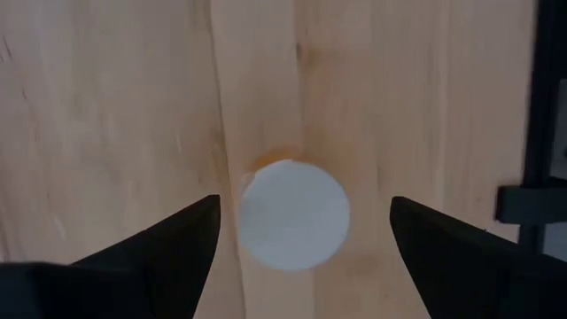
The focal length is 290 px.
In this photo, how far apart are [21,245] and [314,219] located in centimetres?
18.3

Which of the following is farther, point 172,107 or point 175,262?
point 172,107

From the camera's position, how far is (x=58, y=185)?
169 mm

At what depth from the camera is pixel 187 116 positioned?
0.558ft

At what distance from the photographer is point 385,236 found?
0.653 ft

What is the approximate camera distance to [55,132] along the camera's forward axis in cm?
16.3

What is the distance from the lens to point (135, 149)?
17.0 cm

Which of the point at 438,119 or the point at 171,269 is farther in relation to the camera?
the point at 438,119

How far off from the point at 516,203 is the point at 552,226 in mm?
40

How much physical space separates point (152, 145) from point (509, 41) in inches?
9.29

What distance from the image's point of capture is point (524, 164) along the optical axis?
0.658 feet

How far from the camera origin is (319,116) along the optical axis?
7.06 inches

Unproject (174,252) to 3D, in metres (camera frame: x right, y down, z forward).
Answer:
(-0.027, 0.022, 0.069)

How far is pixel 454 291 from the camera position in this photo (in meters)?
0.075

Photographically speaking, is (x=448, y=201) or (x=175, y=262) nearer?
(x=175, y=262)

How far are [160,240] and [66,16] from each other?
15.7 cm

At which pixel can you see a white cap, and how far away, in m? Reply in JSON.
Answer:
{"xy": [294, 213], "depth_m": 0.117}

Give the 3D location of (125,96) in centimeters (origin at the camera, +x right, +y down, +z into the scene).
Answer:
(-9.2, -3.8, 16.4)
